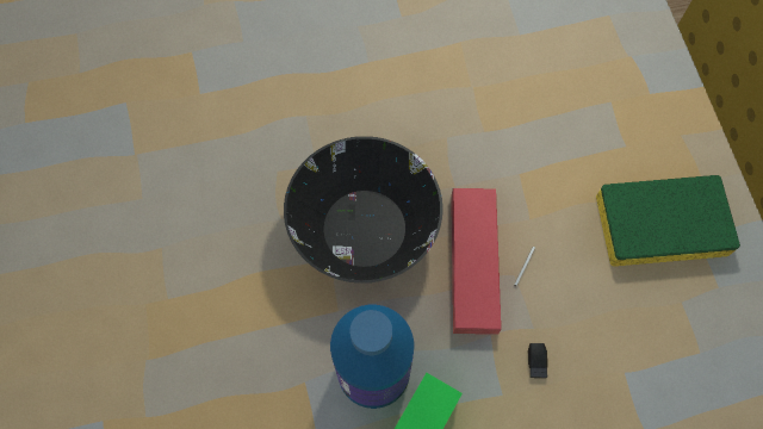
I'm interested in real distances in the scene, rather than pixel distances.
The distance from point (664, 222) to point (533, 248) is 121 millimeters.
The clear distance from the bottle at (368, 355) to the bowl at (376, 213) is 33 millimeters.
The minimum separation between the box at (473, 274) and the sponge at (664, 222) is 98 millimeters.
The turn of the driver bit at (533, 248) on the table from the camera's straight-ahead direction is 29 degrees.
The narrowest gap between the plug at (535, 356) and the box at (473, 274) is 28 millimeters.
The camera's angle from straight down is 22 degrees.
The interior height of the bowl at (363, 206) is 51 millimeters.
